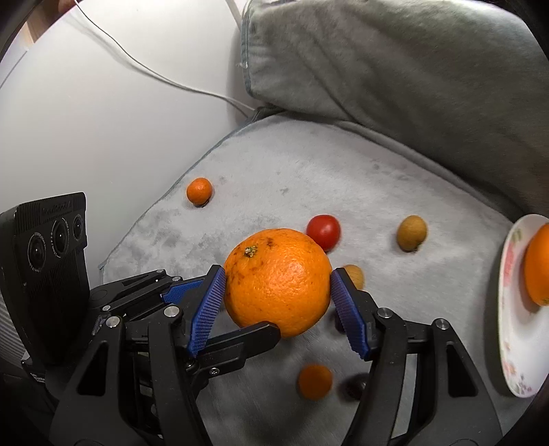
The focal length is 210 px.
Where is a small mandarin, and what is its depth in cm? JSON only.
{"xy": [199, 190], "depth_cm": 26.4}
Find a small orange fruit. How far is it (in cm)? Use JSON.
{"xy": [314, 381], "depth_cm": 11.2}
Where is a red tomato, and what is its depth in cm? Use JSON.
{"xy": [323, 231], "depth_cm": 17.5}
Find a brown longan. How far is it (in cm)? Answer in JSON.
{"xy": [411, 232], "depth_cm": 14.7}
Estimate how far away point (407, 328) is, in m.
0.06
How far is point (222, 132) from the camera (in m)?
0.36
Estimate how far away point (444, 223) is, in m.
0.16
